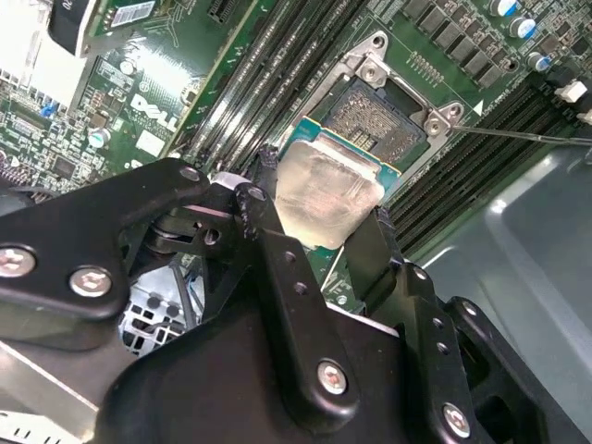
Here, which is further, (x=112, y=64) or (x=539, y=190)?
(x=539, y=190)

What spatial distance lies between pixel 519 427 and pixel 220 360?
7.2 centimetres

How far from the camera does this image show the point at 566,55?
0.176 meters

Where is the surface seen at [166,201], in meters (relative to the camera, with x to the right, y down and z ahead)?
(-0.032, -0.005, 0.091)

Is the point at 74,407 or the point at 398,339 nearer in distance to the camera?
the point at 74,407

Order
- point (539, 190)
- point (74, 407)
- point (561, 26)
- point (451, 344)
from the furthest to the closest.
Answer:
point (539, 190) → point (561, 26) → point (451, 344) → point (74, 407)

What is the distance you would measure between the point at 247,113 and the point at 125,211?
127mm

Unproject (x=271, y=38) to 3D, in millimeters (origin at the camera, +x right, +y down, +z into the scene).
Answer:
(-11, -86, 173)

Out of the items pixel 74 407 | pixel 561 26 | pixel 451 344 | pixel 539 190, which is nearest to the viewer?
pixel 74 407

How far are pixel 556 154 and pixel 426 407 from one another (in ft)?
0.660

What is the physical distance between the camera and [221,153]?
0.206m

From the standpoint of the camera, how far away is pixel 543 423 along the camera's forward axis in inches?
3.16

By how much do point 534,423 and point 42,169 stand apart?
0.845ft

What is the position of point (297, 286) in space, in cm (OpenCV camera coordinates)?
(0.1, 1.4, 8.0)

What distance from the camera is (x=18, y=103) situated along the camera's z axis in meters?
0.194

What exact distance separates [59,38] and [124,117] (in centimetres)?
8.5

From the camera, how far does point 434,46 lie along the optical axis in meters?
0.176

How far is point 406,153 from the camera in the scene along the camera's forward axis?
0.206m

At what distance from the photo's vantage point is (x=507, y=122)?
196 mm

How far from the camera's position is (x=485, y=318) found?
0.358 feet

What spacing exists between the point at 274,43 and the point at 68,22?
9.0 centimetres

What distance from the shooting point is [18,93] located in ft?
0.626

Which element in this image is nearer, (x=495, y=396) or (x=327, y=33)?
(x=495, y=396)
